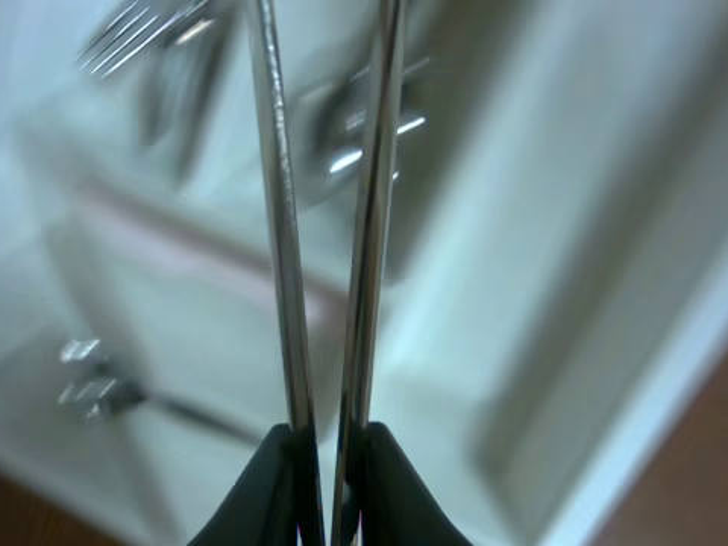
Give me the range from the camera to point (50, 149). Use cm. Number only. -> 23.1
depth from camera for point (199, 131)
Use cm. Number only. -> 24.7
Is point (217, 73) less than 10 cm out from the lens? Yes or no? -> no
Could you estimate how far point (153, 52) is from the camera? Use cm. Number only. -> 24.1
Distance of point (75, 423) from the lens? Use cm. Number only. -> 28.1
